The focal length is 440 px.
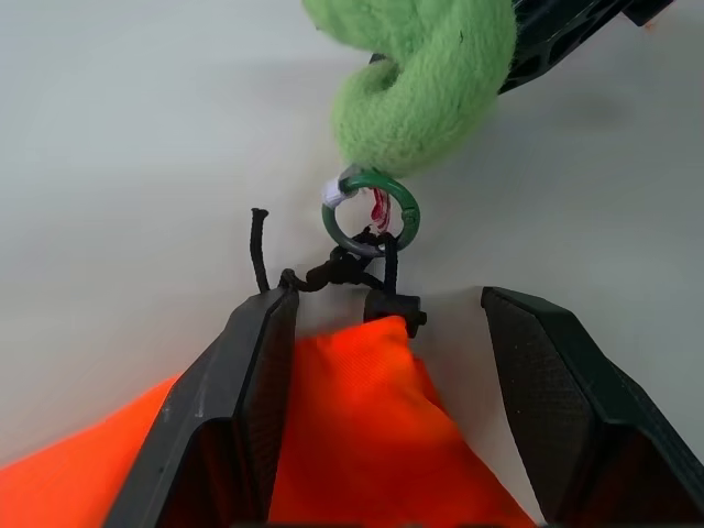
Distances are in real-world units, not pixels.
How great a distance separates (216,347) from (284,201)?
47mm

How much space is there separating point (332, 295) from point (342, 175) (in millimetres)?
31

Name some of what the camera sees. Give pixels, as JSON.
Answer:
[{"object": "small green ring", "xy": [371, 216]}, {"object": "thin dark drawstring cord", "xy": [331, 270]}]

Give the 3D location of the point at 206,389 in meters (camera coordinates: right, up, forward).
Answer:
(-0.022, -0.019, 0.065)

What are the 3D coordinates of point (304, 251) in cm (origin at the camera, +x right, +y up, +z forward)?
(-1.2, 0.4, 10.6)

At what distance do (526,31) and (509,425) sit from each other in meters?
0.080

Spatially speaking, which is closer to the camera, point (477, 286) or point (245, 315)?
point (245, 315)

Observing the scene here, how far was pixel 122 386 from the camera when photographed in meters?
0.088

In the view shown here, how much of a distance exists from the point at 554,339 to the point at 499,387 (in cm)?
2.6

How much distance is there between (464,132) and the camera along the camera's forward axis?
78mm

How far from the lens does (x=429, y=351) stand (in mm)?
99

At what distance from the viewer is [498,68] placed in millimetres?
73

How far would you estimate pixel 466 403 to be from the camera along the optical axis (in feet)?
0.307

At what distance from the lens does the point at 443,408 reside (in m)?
0.091

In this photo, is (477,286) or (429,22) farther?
(477,286)

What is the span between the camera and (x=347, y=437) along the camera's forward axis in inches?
3.39

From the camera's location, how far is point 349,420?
0.086 m

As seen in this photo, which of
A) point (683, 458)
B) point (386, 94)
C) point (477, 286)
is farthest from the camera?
point (477, 286)
